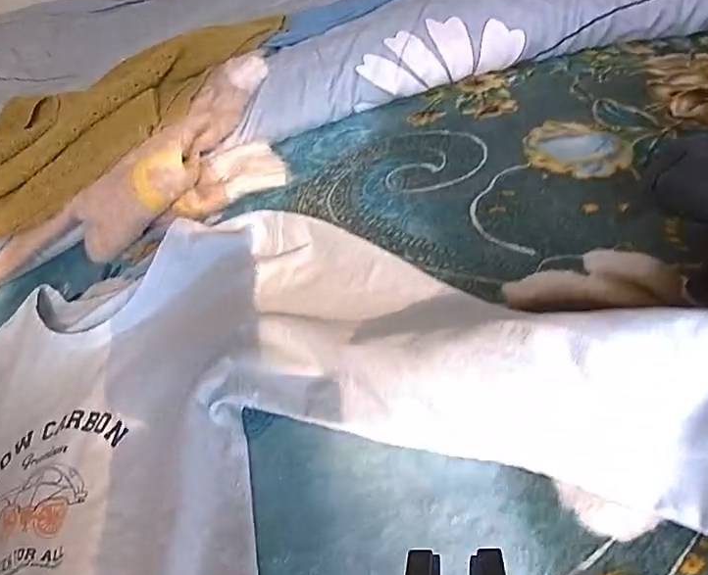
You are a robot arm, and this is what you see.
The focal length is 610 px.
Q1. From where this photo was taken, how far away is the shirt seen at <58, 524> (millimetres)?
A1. 287

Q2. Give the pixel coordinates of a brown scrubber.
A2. not in the image

